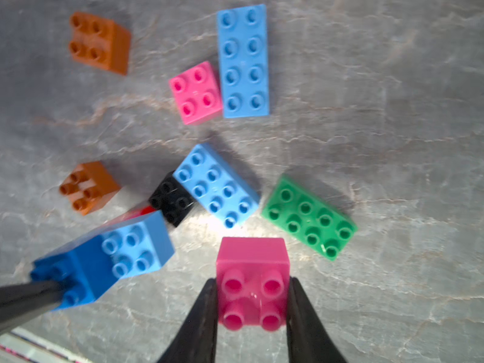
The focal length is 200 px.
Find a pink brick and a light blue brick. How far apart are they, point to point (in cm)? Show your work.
Pink brick: pixel (252, 260), depth ≈ 8.7 cm
Light blue brick: pixel (242, 28), depth ≈ 13.3 cm
Gap in the image plane ≈ 12.3 cm
Depth gap = 13.3 - 8.7 = 4.6 cm
Straight-line distance = √(gap in the image plane² + depth gap²) = √(12.3² + 4.6²) = 13.1 cm
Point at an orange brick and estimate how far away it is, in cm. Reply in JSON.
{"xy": [99, 46], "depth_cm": 14.7}
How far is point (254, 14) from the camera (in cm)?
12.9
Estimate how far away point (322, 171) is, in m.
0.16
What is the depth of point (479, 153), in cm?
14.1
